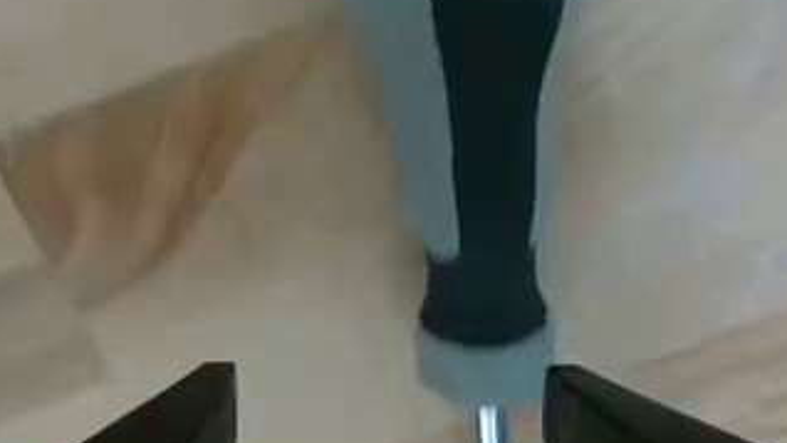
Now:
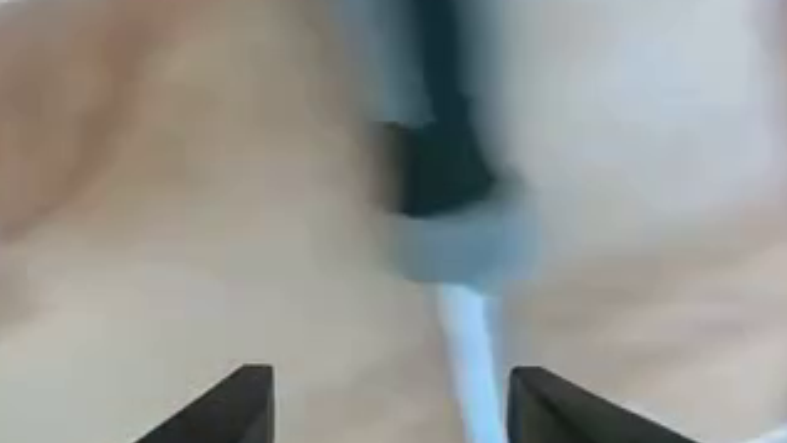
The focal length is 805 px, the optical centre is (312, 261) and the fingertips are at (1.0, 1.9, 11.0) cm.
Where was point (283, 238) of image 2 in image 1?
[333, 326]
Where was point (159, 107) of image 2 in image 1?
[235, 194]
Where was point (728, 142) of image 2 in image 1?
[785, 258]
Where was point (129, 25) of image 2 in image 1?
[213, 121]
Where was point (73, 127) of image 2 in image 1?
[153, 211]
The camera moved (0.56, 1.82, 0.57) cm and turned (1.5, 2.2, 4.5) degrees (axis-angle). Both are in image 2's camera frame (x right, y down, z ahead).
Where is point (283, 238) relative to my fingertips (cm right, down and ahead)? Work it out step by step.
Match in image 1: (333, 326)
Lens distortion: small
Without the rotation = (333, 326) rotated by (-1.5, -2.2, -4.5) degrees = (308, 347)
Shift in y = 347 - 238 = 109 px
Pixels from centre = 347 - 261 = 86 px
Depth = (focal length · move down - pixels from centre · move ahead) / shift = (805 · 1.82 - 86 · 0.57) / 109 = (1465.1 - 49.02) / 109 = 1416.08 / 109 = 13.0 cm
Right of the camera = (x - centre x) · depth / focal length = (283 - 312) · 13.0 / 805 = -0.5 cm
Down from the camera = (y - centre y) · depth / focal length = (238 - 261) · 13.0 / 805 = -0.4 cm
From the fingertips = (right, down, depth) - fingertips = (-0.5, -0.4, 13.0) - (1.0, 1.9, 11.0) = (-1.5, -2.3, 2.0) cm
Would the fingertips close on that exact spot? no
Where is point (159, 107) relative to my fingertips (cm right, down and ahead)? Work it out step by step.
Match in image 1: (235, 194)
Lens distortion: small
Without the rotation = (235, 194) rotated by (-1.5, -2.2, -4.5) degrees = (200, 222)
Shift in y = 222 - 107 = 115 px
Pixels from centre = 222 - 261 = -39 px
Depth = (focal length · move down - pixels from centre · move ahead) / shift = (805 · 1.82 - (-39) · 0.57) / 115 = (1465.1 - (-22.23)) / 115 = 1487.33 / 115 = 12.9 cm
Right of the camera = (x - centre x) · depth / focal length = (159 - 312) · 12.9 / 805 = -2.5 cm
Down from the camera = (y - centre y) · depth / focal length = (107 - 261) · 12.9 / 805 = -2.5 cm
From the fingertips = (right, down, depth) - fingertips = (-2.5, -2.5, 12.9) - (1.0, 1.9, 11.0) = (-3.5, -4.4, 1.9) cm
Would the fingertips close on that exact spot? no
